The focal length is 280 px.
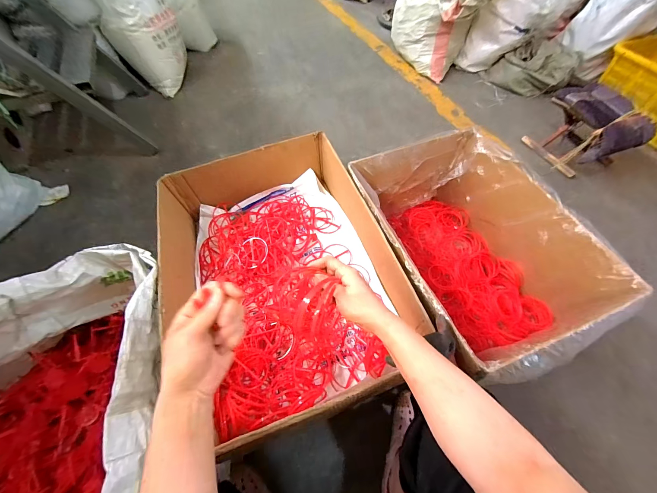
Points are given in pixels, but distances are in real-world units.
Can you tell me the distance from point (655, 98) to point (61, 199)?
250.3 centimetres

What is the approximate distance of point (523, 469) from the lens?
0.269 m

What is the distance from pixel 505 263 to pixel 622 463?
589mm

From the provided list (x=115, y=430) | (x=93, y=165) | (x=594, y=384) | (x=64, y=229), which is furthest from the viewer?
(x=93, y=165)

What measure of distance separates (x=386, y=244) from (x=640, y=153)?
4.928 feet

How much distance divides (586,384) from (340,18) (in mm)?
2297

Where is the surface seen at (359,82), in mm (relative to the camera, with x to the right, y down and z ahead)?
(175, -929, 1600)

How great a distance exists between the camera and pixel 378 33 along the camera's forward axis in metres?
1.759

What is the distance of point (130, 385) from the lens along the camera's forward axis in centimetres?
47.5

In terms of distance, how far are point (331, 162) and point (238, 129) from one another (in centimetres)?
75.7

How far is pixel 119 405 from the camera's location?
0.461 meters

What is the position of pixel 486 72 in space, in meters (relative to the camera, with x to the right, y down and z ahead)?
(0.886, -0.979, 1.590)

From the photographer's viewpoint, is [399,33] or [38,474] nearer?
[38,474]

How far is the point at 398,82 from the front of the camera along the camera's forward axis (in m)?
1.509

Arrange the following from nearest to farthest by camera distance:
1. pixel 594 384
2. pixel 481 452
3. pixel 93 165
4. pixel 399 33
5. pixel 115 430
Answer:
pixel 481 452 < pixel 115 430 < pixel 594 384 < pixel 93 165 < pixel 399 33

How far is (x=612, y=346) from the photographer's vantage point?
82.9cm

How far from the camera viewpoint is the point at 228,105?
54.75 inches

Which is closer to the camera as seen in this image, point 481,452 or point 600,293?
point 481,452

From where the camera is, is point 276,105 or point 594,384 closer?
point 594,384

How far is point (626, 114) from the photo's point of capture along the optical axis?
3.584ft

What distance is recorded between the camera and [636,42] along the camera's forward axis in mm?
1379

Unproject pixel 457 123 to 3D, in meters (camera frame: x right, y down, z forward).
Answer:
(0.640, -0.613, 1.406)

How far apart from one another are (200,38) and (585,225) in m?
2.057
